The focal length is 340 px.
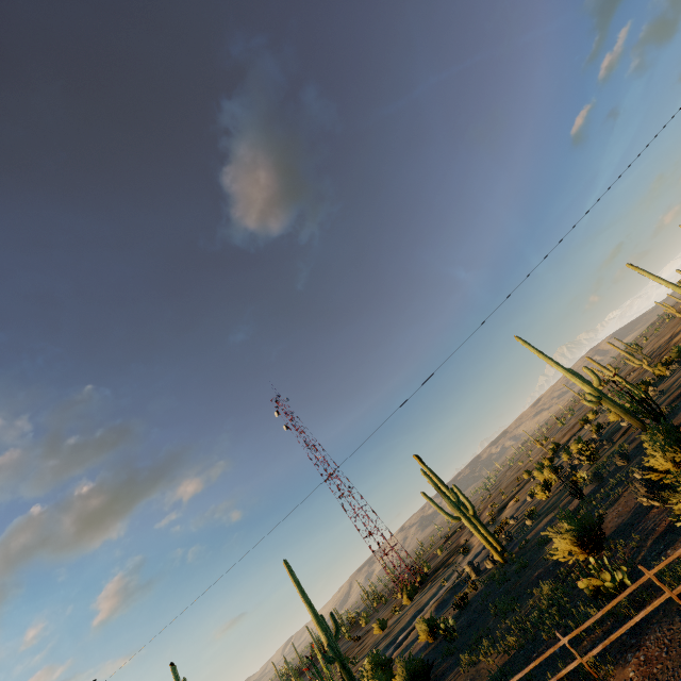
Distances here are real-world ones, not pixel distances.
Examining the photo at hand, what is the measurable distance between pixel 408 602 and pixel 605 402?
51.9 m

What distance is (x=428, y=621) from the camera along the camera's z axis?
2172 cm

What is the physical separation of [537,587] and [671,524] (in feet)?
24.5

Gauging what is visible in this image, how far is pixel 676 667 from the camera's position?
6.21 meters

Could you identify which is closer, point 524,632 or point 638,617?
point 638,617

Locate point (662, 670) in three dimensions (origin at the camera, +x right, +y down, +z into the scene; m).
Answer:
(6.07, 6.23, 6.42)

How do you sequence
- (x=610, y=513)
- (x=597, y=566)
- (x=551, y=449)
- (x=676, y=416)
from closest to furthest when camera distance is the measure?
(x=597, y=566) → (x=610, y=513) → (x=676, y=416) → (x=551, y=449)

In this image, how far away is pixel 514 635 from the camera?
528 inches

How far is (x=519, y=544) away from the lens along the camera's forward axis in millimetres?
24562

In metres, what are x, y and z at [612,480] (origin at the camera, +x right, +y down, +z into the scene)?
(16.09, 8.28, 20.16)

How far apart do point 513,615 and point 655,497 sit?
756cm

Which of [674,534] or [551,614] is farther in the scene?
[551,614]

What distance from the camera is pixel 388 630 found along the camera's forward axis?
168 ft

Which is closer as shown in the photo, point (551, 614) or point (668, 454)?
point (551, 614)

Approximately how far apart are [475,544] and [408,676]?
5159cm

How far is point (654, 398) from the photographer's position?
34.9 metres

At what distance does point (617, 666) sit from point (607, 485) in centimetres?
1713

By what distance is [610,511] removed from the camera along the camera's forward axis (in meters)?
16.8

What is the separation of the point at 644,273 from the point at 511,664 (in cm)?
3115

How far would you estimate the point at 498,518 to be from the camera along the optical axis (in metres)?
65.4

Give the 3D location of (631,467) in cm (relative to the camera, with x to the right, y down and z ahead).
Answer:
(1645, 719, 1925)

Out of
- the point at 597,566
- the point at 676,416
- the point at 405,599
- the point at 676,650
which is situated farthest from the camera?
the point at 405,599

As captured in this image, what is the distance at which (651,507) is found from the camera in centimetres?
1331
